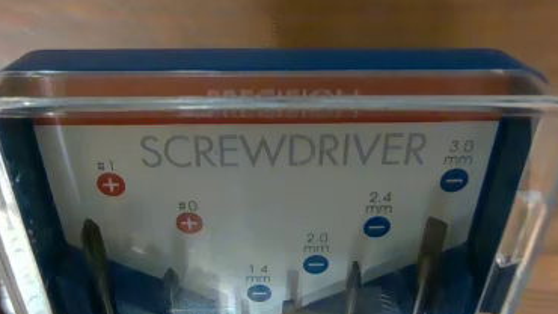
Looking through the camera, the spot at (x=82, y=257) is about 2.5 inches away.
From the lens, the spot at (x=199, y=20) is about 6.6 inches away.
Relative to the camera, the spot at (x=128, y=11) sits at a depth of 6.5 inches.
A string stretched from the spot at (x=543, y=62) to the spot at (x=421, y=43) would measure 1.9 inches.
